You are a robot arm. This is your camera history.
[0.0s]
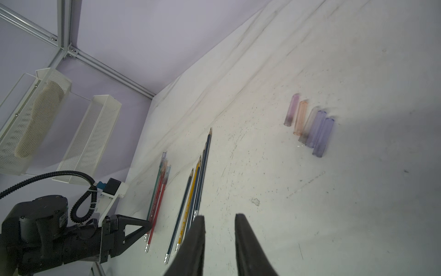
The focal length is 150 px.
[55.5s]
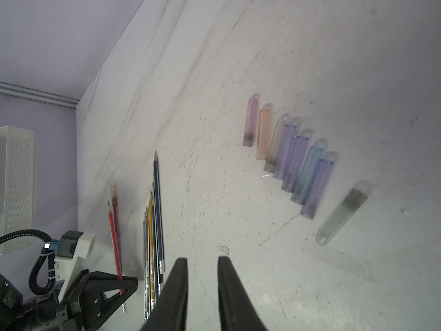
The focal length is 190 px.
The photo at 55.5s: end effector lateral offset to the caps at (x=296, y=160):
right by 3.3 in
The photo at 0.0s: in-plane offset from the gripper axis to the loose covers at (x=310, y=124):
right by 4.9 in; up by 0.2 in
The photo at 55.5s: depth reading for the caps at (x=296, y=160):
6.5 in
